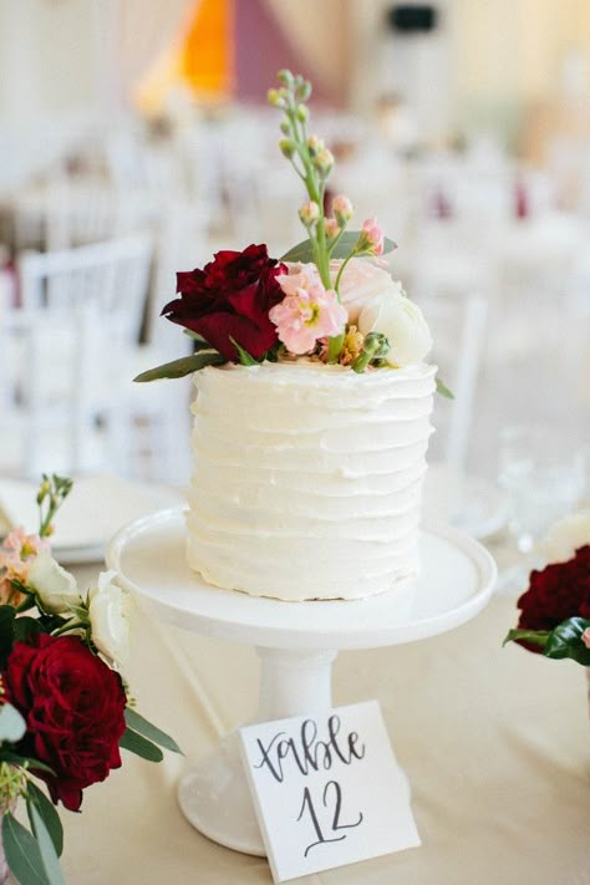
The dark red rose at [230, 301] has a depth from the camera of 112.4 centimeters.
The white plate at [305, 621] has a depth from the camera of 113.4 centimeters.
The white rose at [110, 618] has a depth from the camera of 106.9 centimeters.
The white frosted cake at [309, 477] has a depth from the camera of 114.8 centimeters.
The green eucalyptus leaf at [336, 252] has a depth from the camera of 118.5 centimeters.
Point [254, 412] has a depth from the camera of 114.6 centimeters.
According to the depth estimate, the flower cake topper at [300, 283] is 111.6 centimeters from the camera.
